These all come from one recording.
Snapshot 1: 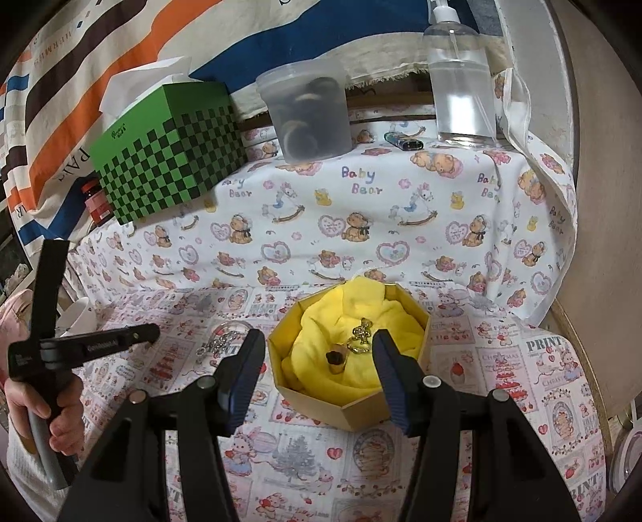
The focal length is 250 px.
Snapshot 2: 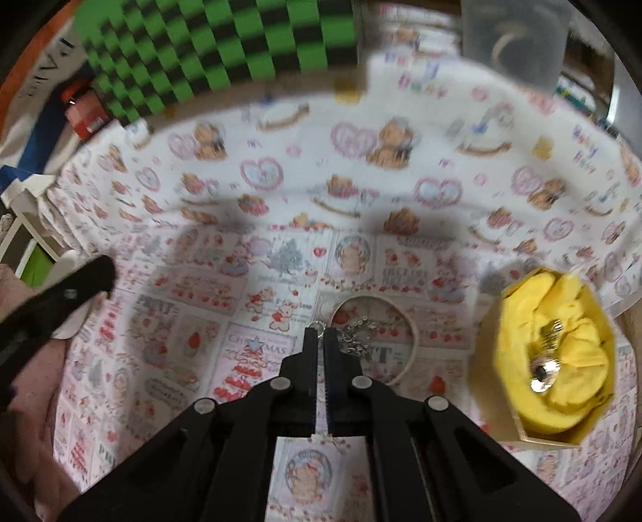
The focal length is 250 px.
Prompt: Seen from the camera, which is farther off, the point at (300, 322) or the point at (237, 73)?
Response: the point at (300, 322)

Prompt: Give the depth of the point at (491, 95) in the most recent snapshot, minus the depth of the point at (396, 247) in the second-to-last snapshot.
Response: -16.6 centimeters

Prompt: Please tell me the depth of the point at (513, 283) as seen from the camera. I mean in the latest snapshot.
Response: about 16.1 centimeters

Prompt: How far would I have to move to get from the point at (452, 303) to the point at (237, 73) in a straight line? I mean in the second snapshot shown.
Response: about 20.2 centimeters

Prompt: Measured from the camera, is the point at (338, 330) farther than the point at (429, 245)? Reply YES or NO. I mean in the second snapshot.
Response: NO

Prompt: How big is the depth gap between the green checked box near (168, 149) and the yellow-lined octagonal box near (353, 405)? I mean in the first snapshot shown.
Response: about 6.9 centimeters

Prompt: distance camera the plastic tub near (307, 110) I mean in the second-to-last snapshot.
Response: about 19.8 centimeters

